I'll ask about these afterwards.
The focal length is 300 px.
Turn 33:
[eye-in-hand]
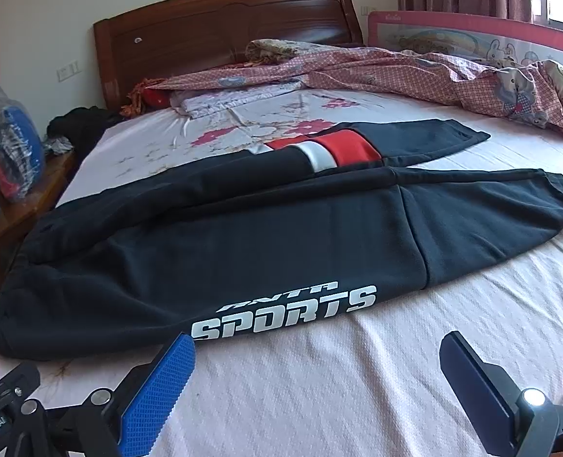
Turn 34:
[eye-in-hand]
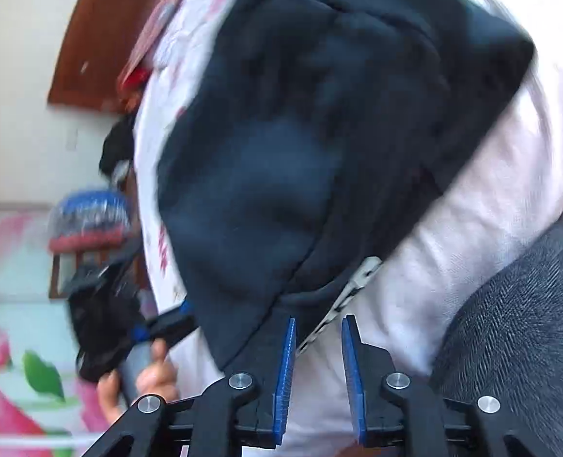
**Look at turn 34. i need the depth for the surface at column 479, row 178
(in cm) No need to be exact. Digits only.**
12

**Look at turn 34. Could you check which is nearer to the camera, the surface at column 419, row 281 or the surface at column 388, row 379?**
surface at column 388, row 379

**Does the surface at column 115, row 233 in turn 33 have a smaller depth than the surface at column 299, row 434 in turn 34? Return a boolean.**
false

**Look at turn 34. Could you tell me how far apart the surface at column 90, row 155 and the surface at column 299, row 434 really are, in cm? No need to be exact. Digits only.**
223

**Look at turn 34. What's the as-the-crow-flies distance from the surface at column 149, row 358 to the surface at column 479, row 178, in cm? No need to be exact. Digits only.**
31

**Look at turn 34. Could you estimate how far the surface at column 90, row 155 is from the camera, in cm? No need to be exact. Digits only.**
179

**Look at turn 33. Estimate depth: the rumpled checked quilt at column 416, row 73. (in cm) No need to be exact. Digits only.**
76

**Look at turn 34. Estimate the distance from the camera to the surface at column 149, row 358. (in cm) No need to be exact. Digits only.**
25

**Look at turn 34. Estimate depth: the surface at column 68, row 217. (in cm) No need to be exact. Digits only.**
118

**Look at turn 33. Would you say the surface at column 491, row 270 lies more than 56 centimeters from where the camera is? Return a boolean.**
false

